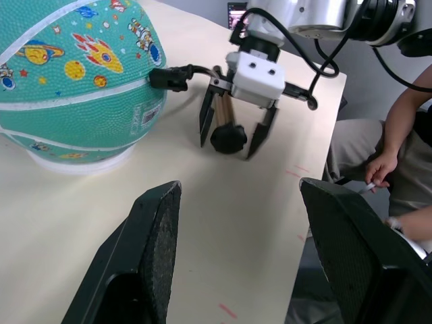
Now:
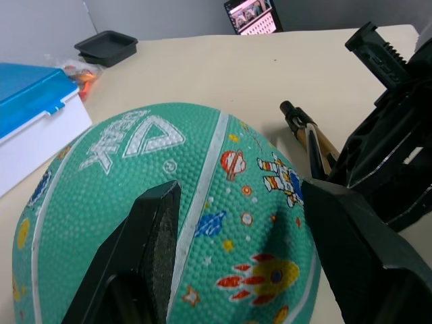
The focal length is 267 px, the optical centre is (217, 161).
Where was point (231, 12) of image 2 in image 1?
[231, 12]
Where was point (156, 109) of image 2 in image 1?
out of view
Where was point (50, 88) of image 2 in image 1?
out of view
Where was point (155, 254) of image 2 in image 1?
on the gripper
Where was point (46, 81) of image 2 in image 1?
out of view
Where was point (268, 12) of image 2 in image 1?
hidden
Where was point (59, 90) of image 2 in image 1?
out of view
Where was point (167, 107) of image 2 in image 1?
out of view
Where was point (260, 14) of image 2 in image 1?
hidden
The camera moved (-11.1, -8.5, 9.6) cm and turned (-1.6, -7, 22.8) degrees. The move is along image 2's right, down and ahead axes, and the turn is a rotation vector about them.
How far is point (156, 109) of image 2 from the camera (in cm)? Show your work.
In image 1: out of view, so can't triangulate
Depth: about 13.2 cm
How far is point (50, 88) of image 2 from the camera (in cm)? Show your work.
In image 1: out of view, so can't triangulate
Depth: about 37.2 cm
